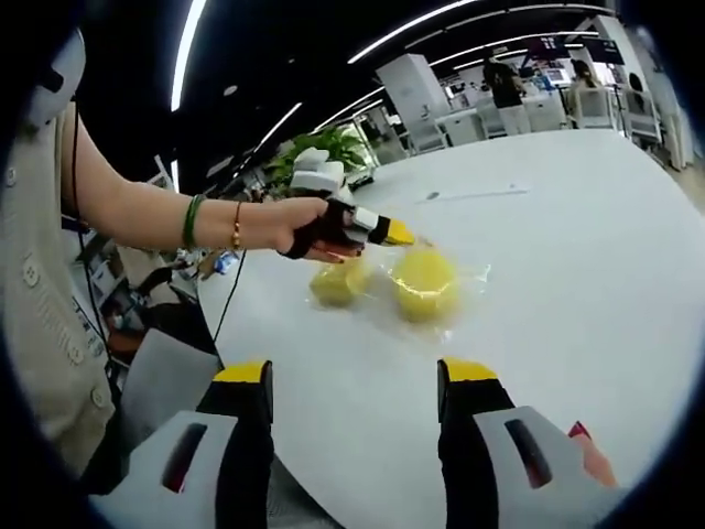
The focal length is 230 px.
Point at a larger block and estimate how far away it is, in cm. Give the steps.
Pixel: (424, 284)
Opposite edges: (394, 290), (457, 277)
Span in pixels = sqrt((457 - 394)^2 + (290 - 277)^2) = 64 px
Real span ≈ 7.8 cm
Distance from the camera = focal length * real span / span in pixels = 230 * 7.8 / 64 = 28.0 cm
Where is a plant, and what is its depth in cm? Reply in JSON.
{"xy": [336, 143], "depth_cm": 80.0}
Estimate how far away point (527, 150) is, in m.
0.523
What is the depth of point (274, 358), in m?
0.334
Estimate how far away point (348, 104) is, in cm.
462.9
